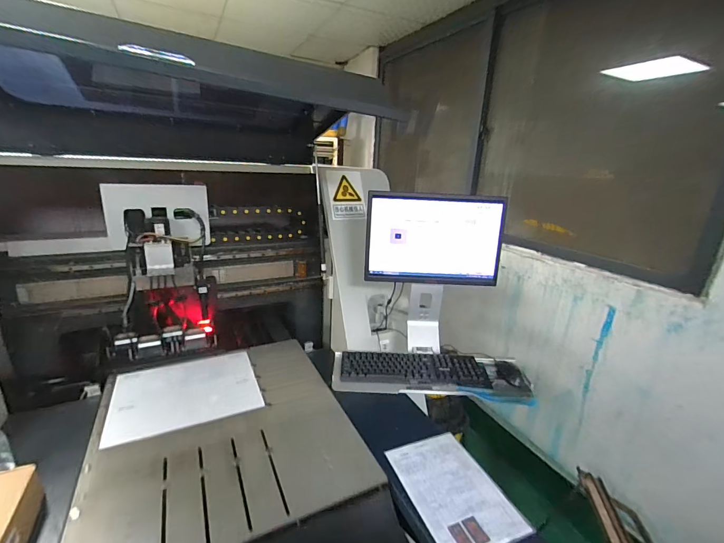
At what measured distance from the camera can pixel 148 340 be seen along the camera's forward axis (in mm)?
1238

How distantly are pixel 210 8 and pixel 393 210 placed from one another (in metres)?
2.096

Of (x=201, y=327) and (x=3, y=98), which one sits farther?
(x=201, y=327)

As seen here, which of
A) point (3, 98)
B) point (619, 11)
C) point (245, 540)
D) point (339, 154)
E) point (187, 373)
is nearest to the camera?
point (245, 540)

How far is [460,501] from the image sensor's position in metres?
0.806

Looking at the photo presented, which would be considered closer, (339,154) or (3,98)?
(3,98)

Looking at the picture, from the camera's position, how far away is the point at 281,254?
5.240 feet

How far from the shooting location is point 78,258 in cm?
125.7

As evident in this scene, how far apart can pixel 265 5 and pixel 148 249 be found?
6.321 ft

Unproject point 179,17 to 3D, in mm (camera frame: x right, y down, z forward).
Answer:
(-1150, -1599, 2199)

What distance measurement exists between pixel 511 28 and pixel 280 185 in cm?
141.8

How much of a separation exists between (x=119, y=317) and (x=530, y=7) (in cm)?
226.0

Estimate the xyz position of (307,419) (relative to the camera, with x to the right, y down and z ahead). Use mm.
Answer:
(-157, 428, 1012)

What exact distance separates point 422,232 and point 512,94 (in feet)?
3.964

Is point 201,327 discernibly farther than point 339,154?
No

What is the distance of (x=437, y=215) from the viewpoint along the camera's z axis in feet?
3.639

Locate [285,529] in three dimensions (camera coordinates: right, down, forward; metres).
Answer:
(-0.159, 0.532, 0.722)

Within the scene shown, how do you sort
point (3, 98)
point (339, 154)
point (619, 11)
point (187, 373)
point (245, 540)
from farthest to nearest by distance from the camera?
point (339, 154) > point (619, 11) > point (187, 373) > point (3, 98) > point (245, 540)

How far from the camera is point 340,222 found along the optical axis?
134.2cm

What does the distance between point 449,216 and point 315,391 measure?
2.334ft

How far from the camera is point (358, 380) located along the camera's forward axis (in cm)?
102.4

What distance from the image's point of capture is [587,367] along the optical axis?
4.809ft

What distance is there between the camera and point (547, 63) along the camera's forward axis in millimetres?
1625
